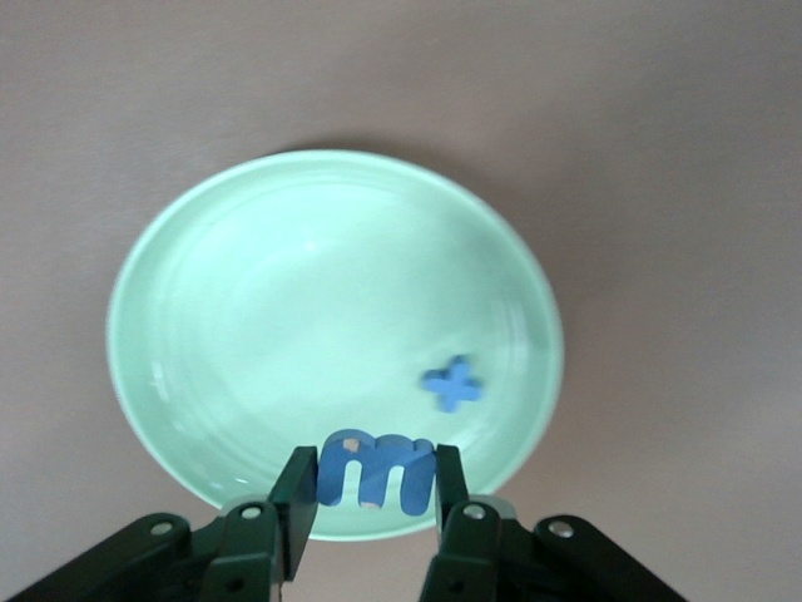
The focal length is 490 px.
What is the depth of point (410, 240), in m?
0.216
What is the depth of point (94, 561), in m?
0.097
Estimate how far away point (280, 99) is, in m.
0.198
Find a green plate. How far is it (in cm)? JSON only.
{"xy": [288, 301], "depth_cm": 22.7}
